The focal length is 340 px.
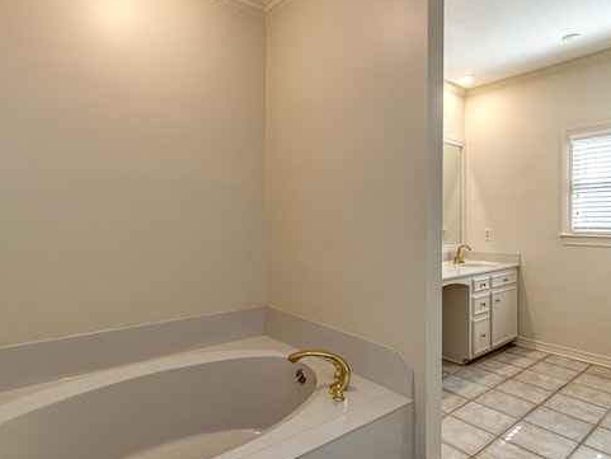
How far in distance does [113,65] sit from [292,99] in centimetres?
94

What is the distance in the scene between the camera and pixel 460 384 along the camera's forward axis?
263 cm

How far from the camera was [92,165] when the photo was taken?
1549mm

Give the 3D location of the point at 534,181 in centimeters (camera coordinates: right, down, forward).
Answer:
(213, -46, 337)

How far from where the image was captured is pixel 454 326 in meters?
3.03

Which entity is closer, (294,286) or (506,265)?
(294,286)

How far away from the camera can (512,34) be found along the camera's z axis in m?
2.70

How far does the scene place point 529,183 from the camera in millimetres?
3404

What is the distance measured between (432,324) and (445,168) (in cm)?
255

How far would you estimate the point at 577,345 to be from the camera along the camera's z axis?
3.18 meters

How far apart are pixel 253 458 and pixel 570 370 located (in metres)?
3.03

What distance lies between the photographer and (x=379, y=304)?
155 cm

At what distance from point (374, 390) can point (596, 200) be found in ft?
9.36

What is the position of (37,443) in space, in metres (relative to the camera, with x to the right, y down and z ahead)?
(-1.00, 0.80, 1.22)

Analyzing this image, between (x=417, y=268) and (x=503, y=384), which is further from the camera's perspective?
(x=503, y=384)

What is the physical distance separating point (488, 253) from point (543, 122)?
4.35 feet

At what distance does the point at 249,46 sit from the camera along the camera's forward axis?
2094 millimetres

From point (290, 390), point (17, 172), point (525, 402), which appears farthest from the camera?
point (525, 402)

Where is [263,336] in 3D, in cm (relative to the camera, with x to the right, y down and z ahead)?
(-27, 66, 213)

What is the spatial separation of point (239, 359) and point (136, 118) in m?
1.35

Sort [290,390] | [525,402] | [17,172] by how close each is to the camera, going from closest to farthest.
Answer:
1. [17,172]
2. [290,390]
3. [525,402]

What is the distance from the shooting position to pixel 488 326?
3.13m

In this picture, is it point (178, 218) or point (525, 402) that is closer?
point (178, 218)
